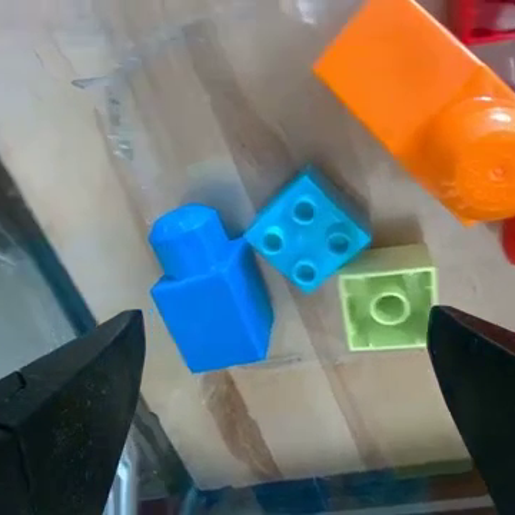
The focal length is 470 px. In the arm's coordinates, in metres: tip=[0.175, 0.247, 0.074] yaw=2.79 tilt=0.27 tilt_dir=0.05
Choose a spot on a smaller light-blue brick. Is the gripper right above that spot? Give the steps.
Smaller light-blue brick: pixel (306, 231)
Spot straight below the gripper: (326, 238)
Gap right in the picture ~ -0.007 m
Gap up in the picture ~ 0.002 m
Picture right, in the arm's axes = (cos(yaw), sin(yaw)) = (cos(2.79), sin(2.79)) = (-0.939, 0.344)
Picture up, in the arm's axes = (-sin(yaw), cos(yaw)) = (-0.344, -0.939)
Move = gap right * picture right + gap up * picture up = -0.007 * (-0.939, 0.344) + 0.002 * (-0.344, -0.939) = (0.006, -0.004) m
Target = tip + move = (0.175, 0.247) + (0.006, -0.004) = (0.181, 0.243) m
Length of the move = sqrt(0.006**2 + (-0.004)**2) = 0.007 m
Lined up (within 0.02 m)? 0.007 < 0.02, so yes
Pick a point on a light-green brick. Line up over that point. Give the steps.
Light-green brick: pixel (388, 303)
Spot straight below the gripper: (326, 238)
Gap right in the picture ~ 0.023 m
Gap up in the picture ~ -0.025 m
Picture right, in the arm's axes = (cos(yaw), sin(yaw)) = (cos(2.79), sin(2.79)) = (-0.939, 0.344)
Picture up, in the arm's axes = (-sin(yaw), cos(yaw)) = (-0.344, -0.939)
Move = gap right * picture right + gap up * picture up = 0.023 * (-0.939, 0.344) + (-0.025) * (-0.344, -0.939) = (-0.013, 0.031) m
Target = tip + move = (0.175, 0.247) + (-0.013, 0.031) = (0.162, 0.278) m
Length of the move = sqrt((-0.013)**2 + 0.031**2) = 0.034 m
Lined up already (within 0.02 m)? 0.034 >= 0.02, so no
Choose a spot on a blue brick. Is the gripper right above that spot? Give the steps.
Blue brick: pixel (211, 291)
Spot straight below the gripper: (326, 238)
Gap right in the picture ~ -0.039 m
Gap up in the picture ~ -0.020 m
Picture right, in the arm's axes = (cos(yaw), sin(yaw)) = (cos(2.79), sin(2.79)) = (-0.939, 0.344)
Picture up, in the arm's axes = (-sin(yaw), cos(yaw)) = (-0.344, -0.939)
Move = gap right * picture right + gap up * picture up = -0.039 * (-0.939, 0.344) + (-0.020) * (-0.344, -0.939) = (0.044, 0.005) m
Target = tip + move = (0.175, 0.247) + (0.044, 0.005) = (0.219, 0.252) m
Length of the move = sqrt(0.044**2 + 0.005**2) = 0.044 m
Lined up (within 0.02 m)? 0.044 >= 0.02, so no
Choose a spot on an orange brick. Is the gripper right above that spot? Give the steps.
Orange brick: pixel (442, 106)
Spot straight below the gripper: (326, 238)
Gap right in the picture ~ 0.027 m
Gap up in the picture ~ 0.047 m
Picture right, in the arm's axes = (cos(yaw), sin(yaw)) = (cos(2.79), sin(2.79)) = (-0.939, 0.344)
Picture up, in the arm's axes = (-sin(yaw), cos(yaw)) = (-0.344, -0.939)
Move = gap right * picture right + gap up * picture up = 0.027 * (-0.939, 0.344) + 0.047 * (-0.344, -0.939) = (-0.042, -0.035) m
Target = tip + move = (0.175, 0.247) + (-0.042, -0.035) = (0.133, 0.212) m
Length of the move = sqrt((-0.042)**2 + (-0.035)**2) = 0.055 m
Lined up (within 0.02 m)? 0.055 >= 0.02, so no
